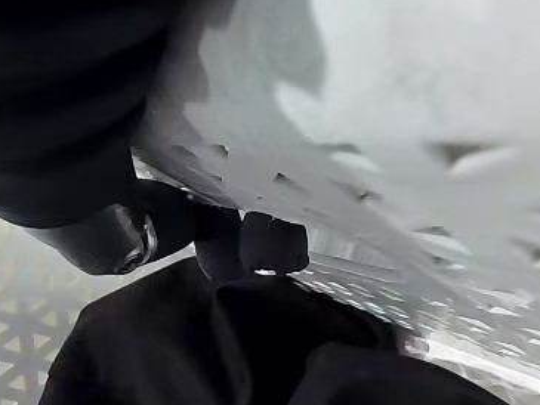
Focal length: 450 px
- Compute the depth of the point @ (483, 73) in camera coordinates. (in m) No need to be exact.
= 0.04
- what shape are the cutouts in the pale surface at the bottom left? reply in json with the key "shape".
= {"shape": "triangle"}
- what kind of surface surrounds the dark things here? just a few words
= a pale surface with holes
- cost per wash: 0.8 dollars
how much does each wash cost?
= each wash costs 0.8 dollars.
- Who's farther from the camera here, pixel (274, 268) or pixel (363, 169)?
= pixel (274, 268)
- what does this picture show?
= a close-up of dark gripper-like parts and black material next to a shiny, pale grey surface dotted with small holes.
